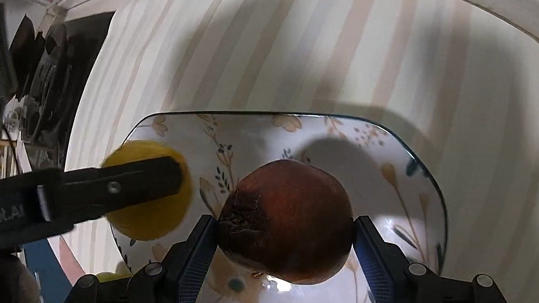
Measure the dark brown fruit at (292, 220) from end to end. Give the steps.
Actual size ≈ 5.8 cm
Edge pixels: (227, 199), (352, 240)
Size in the image = √((352 - 227)² + (240 - 199)²) = 132 px
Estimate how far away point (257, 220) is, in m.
0.10
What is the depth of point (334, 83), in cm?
16.9
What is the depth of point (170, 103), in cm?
21.9
